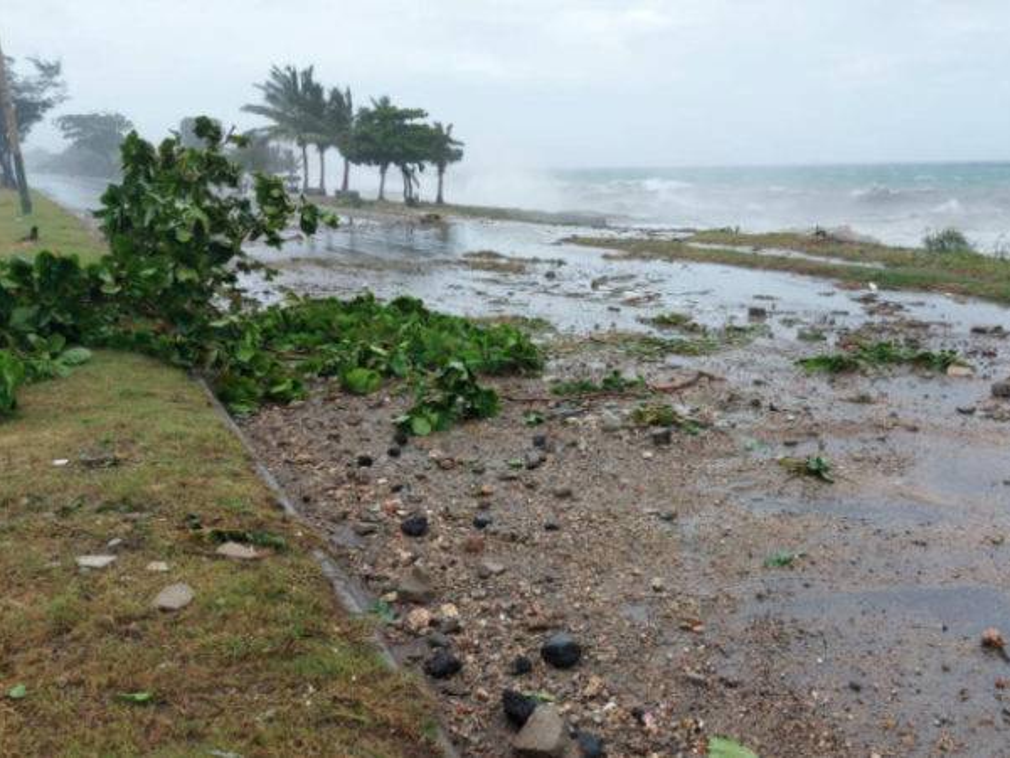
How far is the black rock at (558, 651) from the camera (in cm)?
381.1
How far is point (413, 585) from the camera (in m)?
4.38
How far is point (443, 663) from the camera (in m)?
3.72
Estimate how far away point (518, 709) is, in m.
3.40
